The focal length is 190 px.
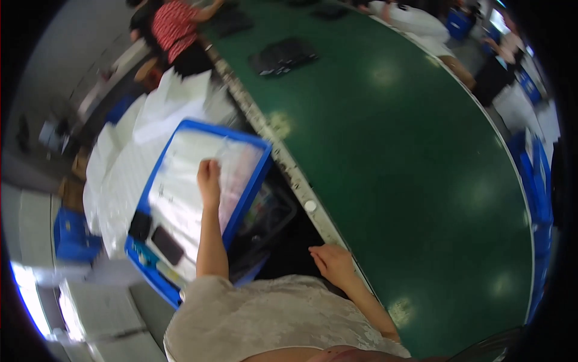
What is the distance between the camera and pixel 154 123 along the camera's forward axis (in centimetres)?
63.9

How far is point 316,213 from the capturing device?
1.515 ft

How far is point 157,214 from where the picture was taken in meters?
0.55

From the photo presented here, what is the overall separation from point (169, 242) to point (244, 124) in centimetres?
56.6

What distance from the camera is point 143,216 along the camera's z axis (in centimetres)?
53.7

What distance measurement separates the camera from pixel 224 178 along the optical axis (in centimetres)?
45.1

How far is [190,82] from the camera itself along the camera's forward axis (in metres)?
0.74

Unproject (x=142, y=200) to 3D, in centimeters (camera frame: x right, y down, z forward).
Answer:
(-53.1, 6.1, 54.6)

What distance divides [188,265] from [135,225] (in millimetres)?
280

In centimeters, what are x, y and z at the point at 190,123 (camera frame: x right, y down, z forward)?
(-34.6, -22.7, 60.4)

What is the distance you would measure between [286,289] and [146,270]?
527mm

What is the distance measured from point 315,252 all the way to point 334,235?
6.9 centimetres

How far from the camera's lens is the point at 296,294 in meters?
0.30

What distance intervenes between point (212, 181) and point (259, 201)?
1.003 feet

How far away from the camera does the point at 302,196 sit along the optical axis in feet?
1.57

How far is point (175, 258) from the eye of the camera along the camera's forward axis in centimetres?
50.8

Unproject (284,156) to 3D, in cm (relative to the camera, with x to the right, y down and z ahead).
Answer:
(0.1, -7.8, 51.6)
